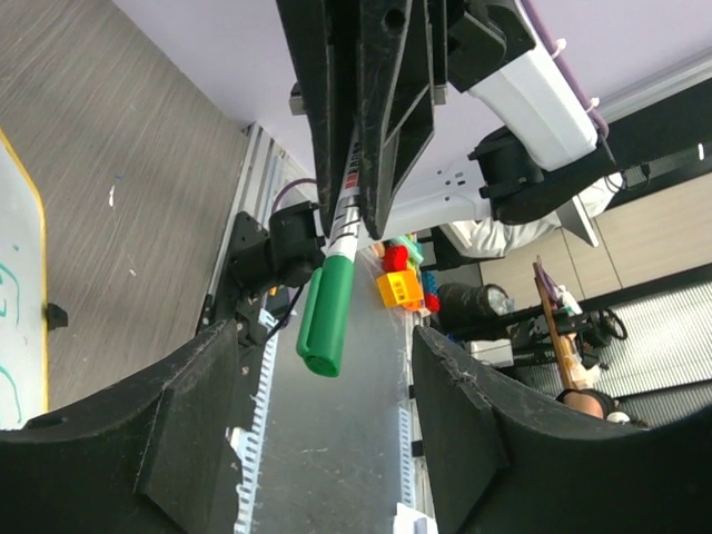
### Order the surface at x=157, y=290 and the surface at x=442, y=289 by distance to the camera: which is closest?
The surface at x=157, y=290.

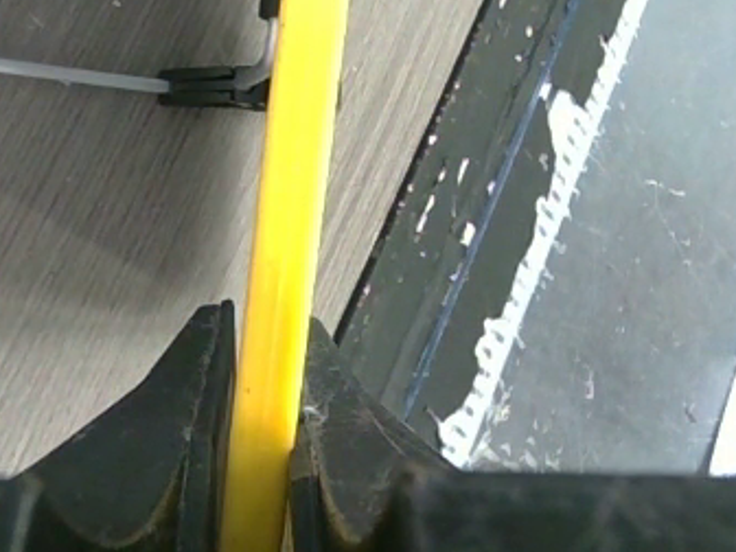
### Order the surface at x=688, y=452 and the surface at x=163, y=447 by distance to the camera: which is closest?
The surface at x=163, y=447.

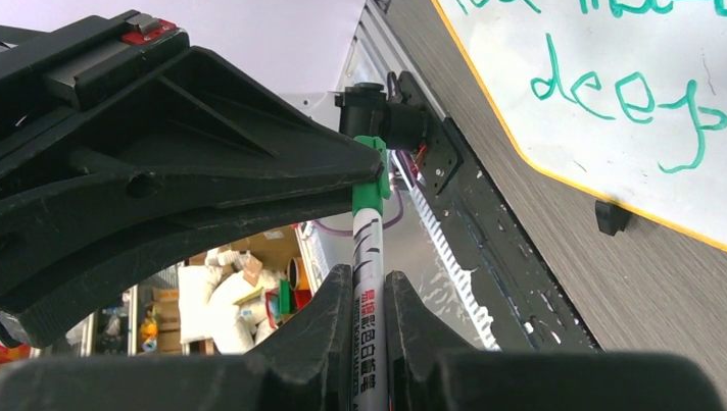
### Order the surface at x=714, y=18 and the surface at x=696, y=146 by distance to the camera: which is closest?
The surface at x=714, y=18.

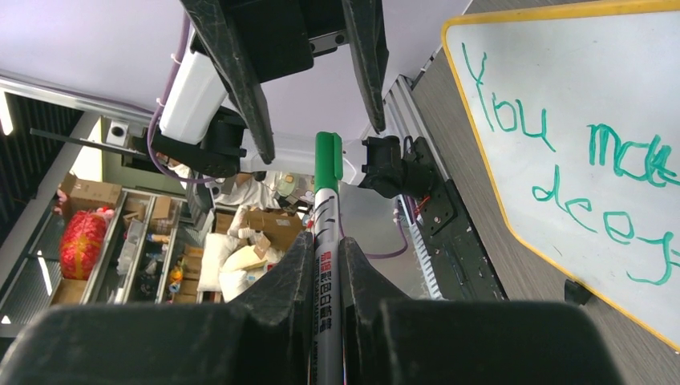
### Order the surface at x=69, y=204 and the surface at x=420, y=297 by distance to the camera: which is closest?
The surface at x=420, y=297.

